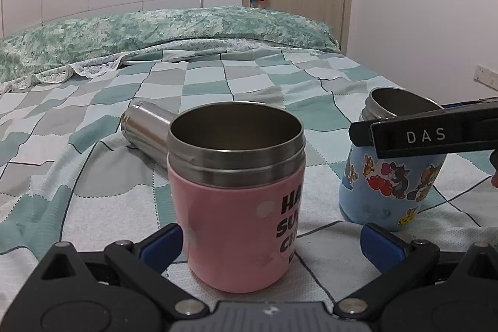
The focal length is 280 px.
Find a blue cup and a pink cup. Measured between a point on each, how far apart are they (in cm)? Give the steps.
Blue cup: pixel (384, 193), depth ≈ 19.9 cm
Pink cup: pixel (235, 156), depth ≈ 12.3 cm
Difference in the image plane ≈ 10.5 cm
Depth difference = 19.9 - 12.3 = 7.6 cm
Total distance = √(difference in the image plane² + depth difference²) = √(10.5² + 7.6²) = 13.0 cm
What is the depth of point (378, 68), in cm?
194.8
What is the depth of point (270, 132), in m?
0.183
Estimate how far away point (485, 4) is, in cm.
96.2
